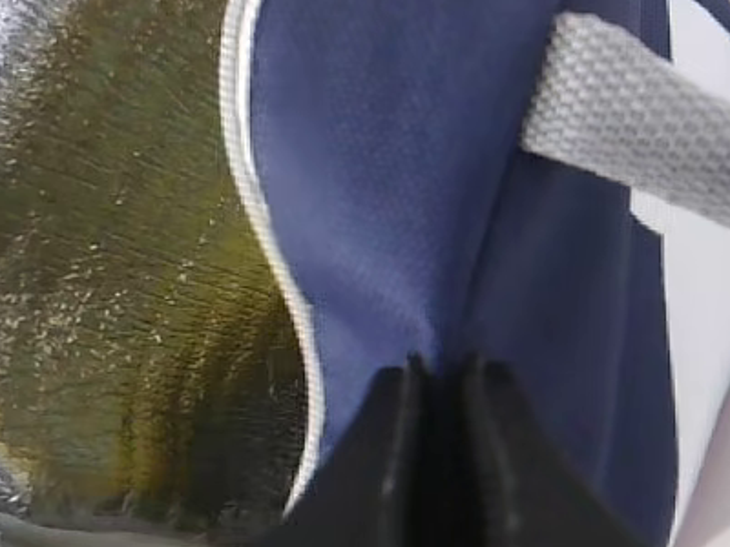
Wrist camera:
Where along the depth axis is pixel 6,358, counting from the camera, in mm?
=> 261 millimeters
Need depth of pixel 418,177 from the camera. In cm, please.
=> 11.3 centimeters
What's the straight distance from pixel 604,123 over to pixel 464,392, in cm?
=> 3.7 centimeters
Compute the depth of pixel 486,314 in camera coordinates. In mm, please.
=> 113 millimeters
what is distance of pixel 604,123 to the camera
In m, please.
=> 0.106 meters
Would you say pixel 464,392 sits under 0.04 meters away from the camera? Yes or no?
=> No
